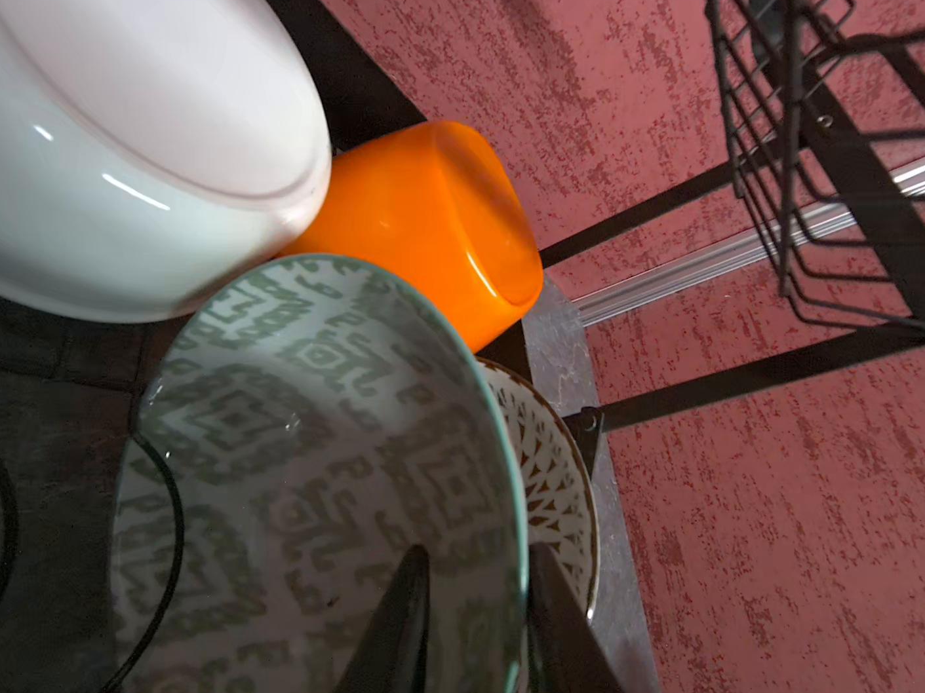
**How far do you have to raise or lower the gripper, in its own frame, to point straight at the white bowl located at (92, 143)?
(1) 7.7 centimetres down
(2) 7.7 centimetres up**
(2) 7.7 centimetres up

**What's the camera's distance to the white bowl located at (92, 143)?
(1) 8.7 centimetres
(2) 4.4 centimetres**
(1) 8.7 centimetres

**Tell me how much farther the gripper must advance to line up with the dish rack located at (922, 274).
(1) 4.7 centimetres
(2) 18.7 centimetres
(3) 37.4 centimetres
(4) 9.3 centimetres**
(4) 9.3 centimetres

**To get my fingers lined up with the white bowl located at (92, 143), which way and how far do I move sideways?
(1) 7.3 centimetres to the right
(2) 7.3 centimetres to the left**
(2) 7.3 centimetres to the left

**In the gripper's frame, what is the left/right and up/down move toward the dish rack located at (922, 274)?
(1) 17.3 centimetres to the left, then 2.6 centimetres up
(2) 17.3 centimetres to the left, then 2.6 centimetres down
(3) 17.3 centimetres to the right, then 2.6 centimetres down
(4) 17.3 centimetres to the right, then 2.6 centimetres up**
(4) 17.3 centimetres to the right, then 2.6 centimetres up

